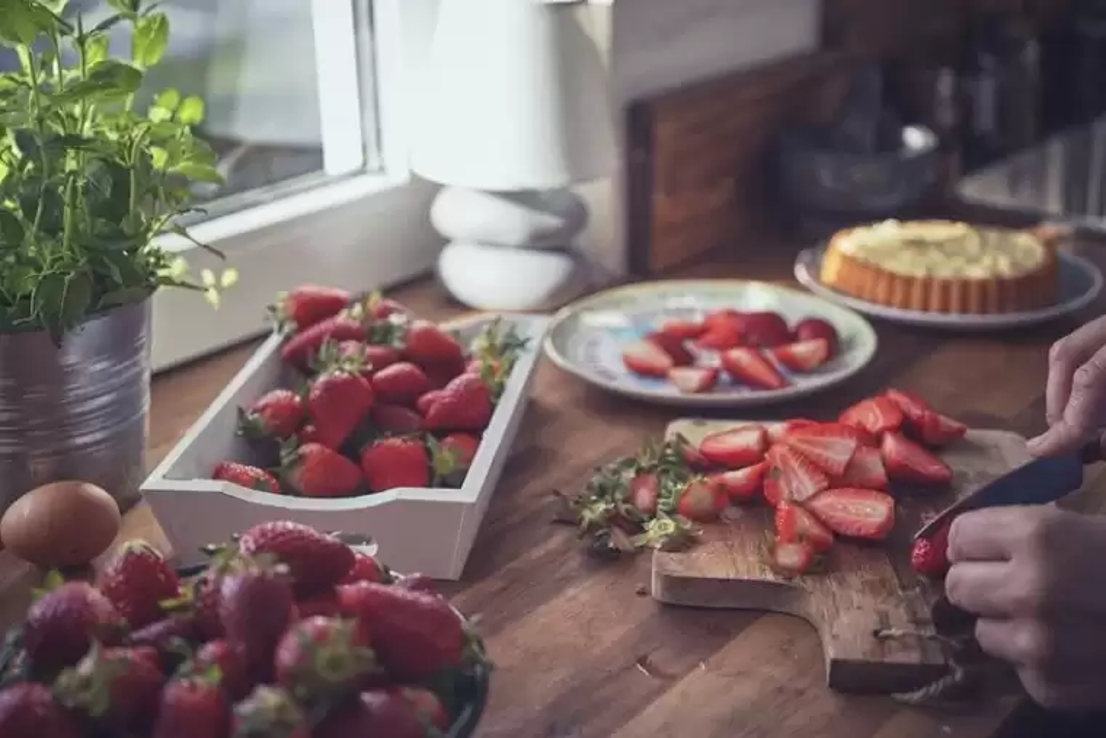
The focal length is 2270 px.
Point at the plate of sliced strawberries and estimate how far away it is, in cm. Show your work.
Position in the image: (709, 341)
Endpoints: (546, 338), (875, 347)
Size in the image = sqrt((875 - 546)^2 + (347 - 338)^2) = 329 px
Actual size: about 24.5 cm
Depth = focal length * actual size / size in the image = 2270 * 24.5 / 329 = 169.0 cm
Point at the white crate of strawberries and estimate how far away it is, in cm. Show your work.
Position in the image: (355, 431)
Endpoints: (143, 489), (530, 382)
Size in the image = sqrt((530 - 143)^2 + (489 - 382)^2) = 402 px
Actual size: about 25.7 cm
Depth = focal length * actual size / size in the image = 2270 * 25.7 / 402 = 145.1 cm
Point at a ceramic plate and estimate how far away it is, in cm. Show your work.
Position in the image: (665, 300)
Endpoints: (546, 335), (875, 341)
Size in the image = sqrt((875 - 546)^2 + (341 - 335)^2) = 329 px
Actual size: about 25.2 cm
Depth = focal length * actual size / size in the image = 2270 * 25.2 / 329 = 173.9 cm
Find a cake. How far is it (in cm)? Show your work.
Position in the image: (943, 267)
Endpoints: (824, 261), (1054, 272)
Size in the image = sqrt((1054 - 824)^2 + (272 - 261)^2) = 230 px
Actual size: about 18.4 cm
Depth = focal length * actual size / size in the image = 2270 * 18.4 / 230 = 181.6 cm
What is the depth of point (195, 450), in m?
1.40
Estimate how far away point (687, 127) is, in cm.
192.7
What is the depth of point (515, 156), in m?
1.73
